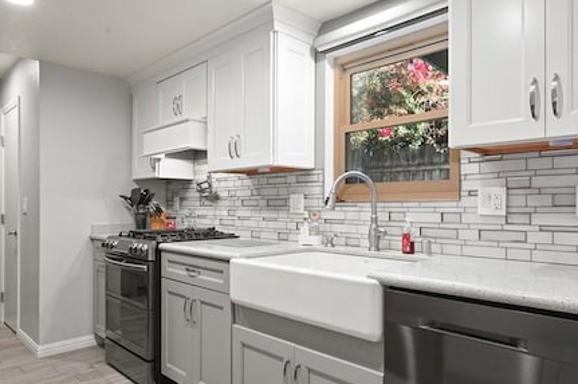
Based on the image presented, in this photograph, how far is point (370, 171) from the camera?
2593 mm

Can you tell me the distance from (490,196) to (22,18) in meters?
2.92

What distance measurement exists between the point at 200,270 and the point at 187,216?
1546mm

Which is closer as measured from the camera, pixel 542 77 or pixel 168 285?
pixel 542 77

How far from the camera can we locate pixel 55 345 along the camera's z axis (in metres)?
3.72

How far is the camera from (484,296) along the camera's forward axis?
1.18 metres

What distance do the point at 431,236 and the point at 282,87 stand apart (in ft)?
4.08

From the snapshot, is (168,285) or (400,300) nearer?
(400,300)

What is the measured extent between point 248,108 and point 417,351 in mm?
1900

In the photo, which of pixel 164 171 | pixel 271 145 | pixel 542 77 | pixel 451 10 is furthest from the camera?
pixel 164 171

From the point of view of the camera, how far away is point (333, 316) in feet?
5.35

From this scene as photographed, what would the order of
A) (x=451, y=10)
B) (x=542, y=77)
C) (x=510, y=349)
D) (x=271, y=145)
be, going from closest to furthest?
(x=510, y=349) < (x=542, y=77) < (x=451, y=10) < (x=271, y=145)

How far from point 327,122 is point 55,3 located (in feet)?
5.54

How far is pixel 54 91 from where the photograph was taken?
383cm

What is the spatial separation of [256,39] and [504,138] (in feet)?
5.72

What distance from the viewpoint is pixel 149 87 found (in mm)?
3955

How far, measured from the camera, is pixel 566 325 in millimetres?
1043

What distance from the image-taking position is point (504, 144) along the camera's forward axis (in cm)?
156

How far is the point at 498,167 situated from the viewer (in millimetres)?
1862

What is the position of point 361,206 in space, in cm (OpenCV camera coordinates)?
(43, 8, 251)

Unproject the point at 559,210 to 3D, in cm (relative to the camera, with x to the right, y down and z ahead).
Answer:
(109, 7, 165)

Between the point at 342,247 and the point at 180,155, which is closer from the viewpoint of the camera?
the point at 342,247

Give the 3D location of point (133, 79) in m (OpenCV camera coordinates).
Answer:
(-1.36, -0.99, 4.13)
